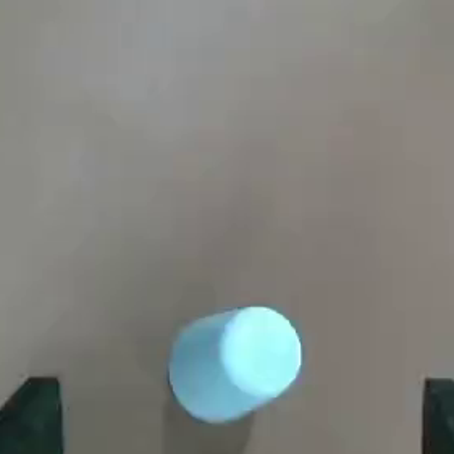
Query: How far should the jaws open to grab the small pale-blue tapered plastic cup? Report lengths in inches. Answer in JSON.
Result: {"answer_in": 2.6}
